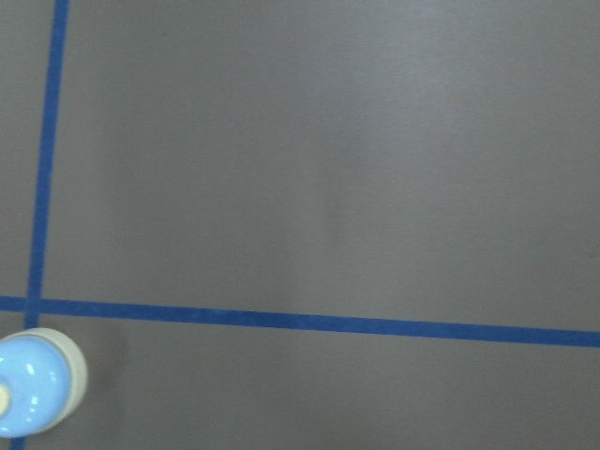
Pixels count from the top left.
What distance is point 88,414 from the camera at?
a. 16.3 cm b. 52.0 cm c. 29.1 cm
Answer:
c
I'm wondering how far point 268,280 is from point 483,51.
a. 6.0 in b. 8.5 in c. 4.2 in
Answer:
b
